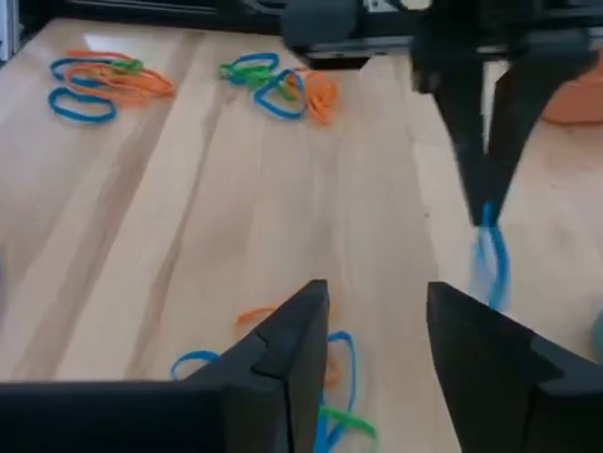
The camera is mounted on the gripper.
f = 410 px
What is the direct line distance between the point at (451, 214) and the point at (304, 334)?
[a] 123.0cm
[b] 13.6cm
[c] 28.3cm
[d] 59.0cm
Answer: [c]
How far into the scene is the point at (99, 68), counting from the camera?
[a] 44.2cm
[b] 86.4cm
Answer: [a]
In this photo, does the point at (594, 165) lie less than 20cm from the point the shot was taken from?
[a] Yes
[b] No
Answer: [b]
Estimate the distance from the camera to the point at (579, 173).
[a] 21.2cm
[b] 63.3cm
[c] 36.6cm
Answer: [c]
